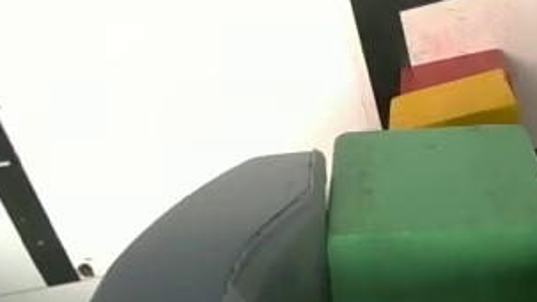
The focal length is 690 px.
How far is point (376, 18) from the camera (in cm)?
28.0
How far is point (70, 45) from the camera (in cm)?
29.8
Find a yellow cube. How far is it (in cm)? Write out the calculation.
Position in the image: (472, 100)
Edges: (393, 102), (513, 96)
Size in pixels = sqrt((513 - 393)**2 + (102 - 96)**2) = 120 px
Real size ~ 4.1 cm
Depth = focal length * real size / size in pixels = 690 * 4.1 / 120 = 23.6 cm
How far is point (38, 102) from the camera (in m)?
0.312
